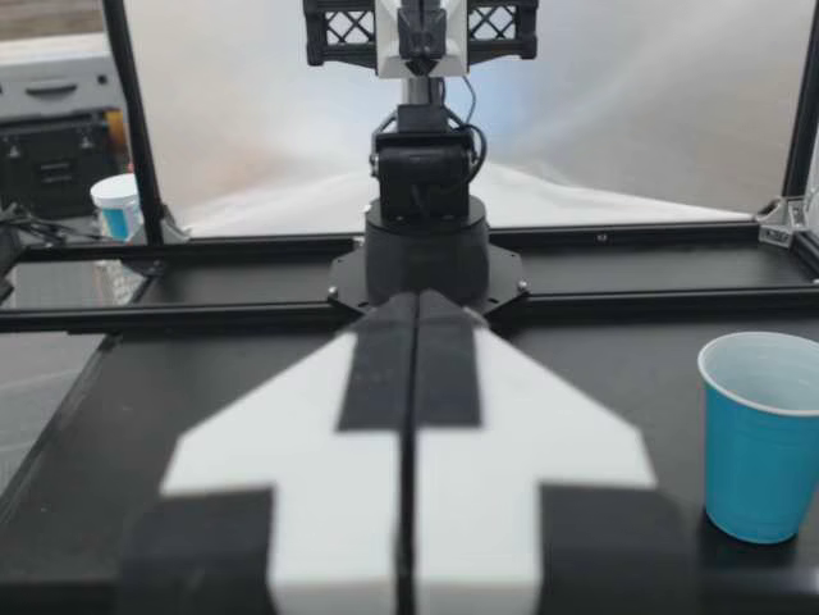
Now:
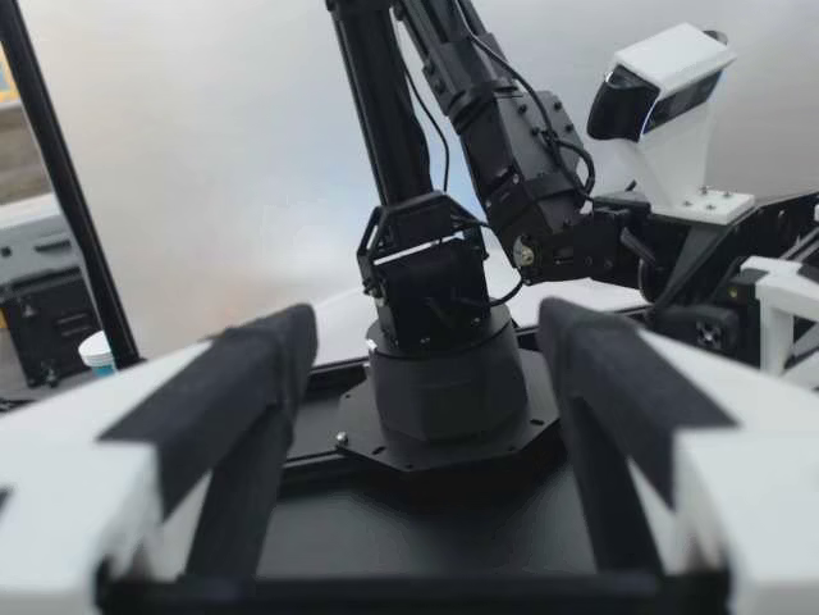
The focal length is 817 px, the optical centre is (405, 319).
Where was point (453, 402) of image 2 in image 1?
[428, 274]
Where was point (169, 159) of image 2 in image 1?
[210, 31]
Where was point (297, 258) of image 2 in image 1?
[309, 137]
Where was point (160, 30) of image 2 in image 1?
out of view
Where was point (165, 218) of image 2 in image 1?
[199, 84]
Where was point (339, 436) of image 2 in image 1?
[331, 289]
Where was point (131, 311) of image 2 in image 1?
[158, 162]
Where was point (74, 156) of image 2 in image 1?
[128, 16]
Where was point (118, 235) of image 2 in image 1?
[156, 92]
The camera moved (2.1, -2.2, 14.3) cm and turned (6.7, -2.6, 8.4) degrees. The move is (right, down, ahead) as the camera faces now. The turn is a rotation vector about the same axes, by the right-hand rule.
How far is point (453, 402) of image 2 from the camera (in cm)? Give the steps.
Match in image 1: (428, 274)
Lens distortion: small
Without the rotation = (428, 274) rotated by (-6.7, 2.6, -8.4) degrees = (465, 364)
Shift in y = 364 - 402 = -38 px
Pixels from centre = 364 - 319 = 45 px
Depth = (focal length * move down - pixels from centre * move ahead) / shift = (817 * (-2.2) - 45 * 14.3) / (-38) = (-1797.4 - 643.5) / (-38) = -2440.9 / (-38) = 64.2 cm
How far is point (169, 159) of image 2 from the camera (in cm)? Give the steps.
Match in image 1: (210, 31)
Lens distortion: small
Without the rotation = (210, 31) rotated by (-6.7, 2.6, -8.4) degrees = (223, 164)
Shift in x = 223 - 169 = 54 px
Pixels from centre = 223 - 405 = -182 px
Depth = (focal length * move right - pixels from centre * move ahead) / shift = (817 * 2.1 - (-182) * 14.3) / 54 = (1715.7 - (-2602.6)) / 54 = 4318.3 / 54 = 80.0 cm
